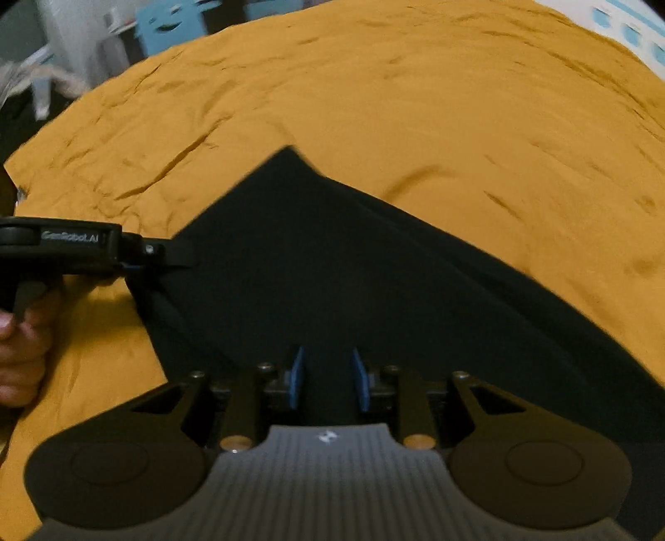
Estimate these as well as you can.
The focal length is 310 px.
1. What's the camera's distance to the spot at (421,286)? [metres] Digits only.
0.160
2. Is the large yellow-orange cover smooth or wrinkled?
Wrinkled
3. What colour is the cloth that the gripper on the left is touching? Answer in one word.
Black
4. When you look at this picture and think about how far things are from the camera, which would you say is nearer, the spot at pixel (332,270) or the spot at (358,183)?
spot at pixel (332,270)
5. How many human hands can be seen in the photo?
One
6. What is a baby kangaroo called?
A joey
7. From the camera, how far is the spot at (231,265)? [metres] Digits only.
0.180
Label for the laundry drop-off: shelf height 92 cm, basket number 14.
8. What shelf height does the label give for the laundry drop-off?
92 cm
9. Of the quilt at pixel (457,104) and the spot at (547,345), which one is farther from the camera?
quilt at pixel (457,104)
